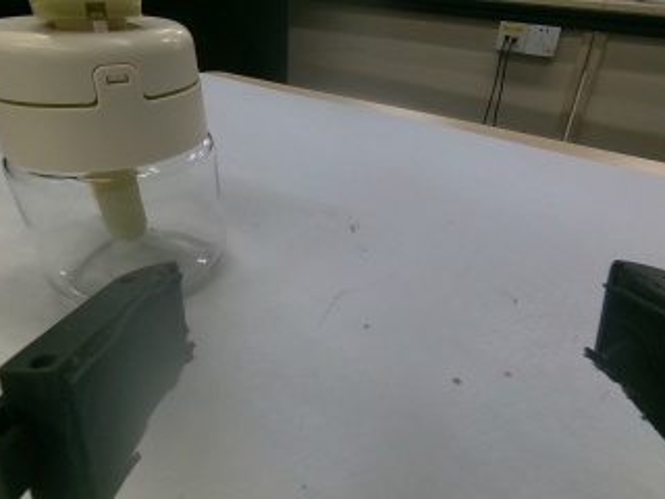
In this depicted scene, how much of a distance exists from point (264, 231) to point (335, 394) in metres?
0.127

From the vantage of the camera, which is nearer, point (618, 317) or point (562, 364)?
point (618, 317)

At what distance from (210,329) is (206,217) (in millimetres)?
54

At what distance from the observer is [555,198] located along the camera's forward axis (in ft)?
1.042

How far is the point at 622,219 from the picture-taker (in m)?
0.295

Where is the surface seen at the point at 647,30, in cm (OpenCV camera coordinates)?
(83.8, -58.4, 116.0)

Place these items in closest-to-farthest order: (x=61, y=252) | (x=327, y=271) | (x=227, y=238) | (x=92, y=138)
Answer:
(x=92, y=138) → (x=61, y=252) → (x=327, y=271) → (x=227, y=238)

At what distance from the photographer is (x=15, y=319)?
0.208 metres

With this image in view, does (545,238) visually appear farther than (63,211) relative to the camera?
Yes

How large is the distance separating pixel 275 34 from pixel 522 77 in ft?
2.507

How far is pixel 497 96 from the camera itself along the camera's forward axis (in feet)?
4.594

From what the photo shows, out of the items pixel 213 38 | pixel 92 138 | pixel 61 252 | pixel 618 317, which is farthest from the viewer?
pixel 213 38

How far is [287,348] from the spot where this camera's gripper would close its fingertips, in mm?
96

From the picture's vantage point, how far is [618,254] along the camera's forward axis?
259 mm

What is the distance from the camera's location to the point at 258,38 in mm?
1308

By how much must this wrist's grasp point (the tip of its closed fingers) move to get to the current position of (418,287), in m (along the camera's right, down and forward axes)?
(0.031, 0.013, 0.119)

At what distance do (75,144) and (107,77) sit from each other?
2.7 cm

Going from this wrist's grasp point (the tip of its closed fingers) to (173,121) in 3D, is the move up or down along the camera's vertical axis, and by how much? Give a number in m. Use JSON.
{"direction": "up", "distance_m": 0.058}

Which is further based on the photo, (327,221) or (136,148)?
(327,221)

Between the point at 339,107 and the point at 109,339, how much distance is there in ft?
1.518

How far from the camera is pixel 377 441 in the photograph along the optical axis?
0.157 m

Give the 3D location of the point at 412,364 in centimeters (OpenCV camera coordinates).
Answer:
(3.3, 4.8, 18.7)

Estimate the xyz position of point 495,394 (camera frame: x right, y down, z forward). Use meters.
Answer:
(0.064, 0.057, 0.175)

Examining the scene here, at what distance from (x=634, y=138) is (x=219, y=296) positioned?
145.7cm

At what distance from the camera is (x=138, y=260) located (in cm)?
20.0

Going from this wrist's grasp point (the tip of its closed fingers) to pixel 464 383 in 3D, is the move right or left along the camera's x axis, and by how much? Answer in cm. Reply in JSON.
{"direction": "right", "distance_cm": 4.0}

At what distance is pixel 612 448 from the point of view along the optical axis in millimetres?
155
